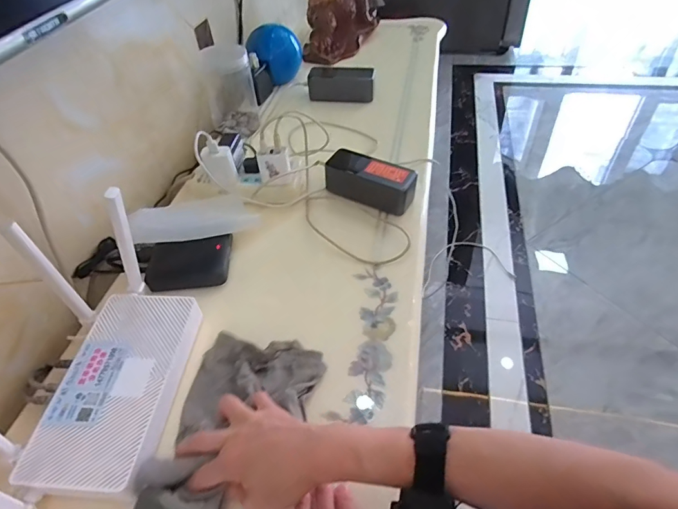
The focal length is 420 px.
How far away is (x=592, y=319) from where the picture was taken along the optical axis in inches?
42.32

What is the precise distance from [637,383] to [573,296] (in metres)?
0.245

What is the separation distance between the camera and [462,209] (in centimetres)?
136.7

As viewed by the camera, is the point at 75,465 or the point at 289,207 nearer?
the point at 75,465

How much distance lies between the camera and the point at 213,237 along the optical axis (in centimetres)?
56.1

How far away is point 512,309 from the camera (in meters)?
1.106

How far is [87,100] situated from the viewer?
0.550 meters

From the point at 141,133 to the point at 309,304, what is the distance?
38.7 cm

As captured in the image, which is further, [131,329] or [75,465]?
[131,329]

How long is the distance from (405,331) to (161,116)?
51.8 cm

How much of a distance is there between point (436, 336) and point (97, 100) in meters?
0.858

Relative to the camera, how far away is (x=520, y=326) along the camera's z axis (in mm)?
1079

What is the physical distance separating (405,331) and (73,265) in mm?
438

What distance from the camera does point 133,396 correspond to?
40.8 centimetres

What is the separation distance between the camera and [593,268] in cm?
116.4

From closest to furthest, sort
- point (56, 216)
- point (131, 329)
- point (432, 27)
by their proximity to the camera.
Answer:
point (131, 329) → point (56, 216) → point (432, 27)

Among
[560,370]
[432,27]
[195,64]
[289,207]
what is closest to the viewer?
[289,207]

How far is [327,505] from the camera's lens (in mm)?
355

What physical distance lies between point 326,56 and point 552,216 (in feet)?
2.680

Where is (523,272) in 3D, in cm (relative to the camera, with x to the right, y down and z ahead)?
(50.8, 5.1, 116.9)

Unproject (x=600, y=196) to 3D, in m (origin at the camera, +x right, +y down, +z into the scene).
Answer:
(0.921, -0.205, 1.494)

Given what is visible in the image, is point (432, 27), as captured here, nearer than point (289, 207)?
No

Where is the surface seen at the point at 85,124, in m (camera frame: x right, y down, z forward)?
(-0.330, -0.170, 0.552)
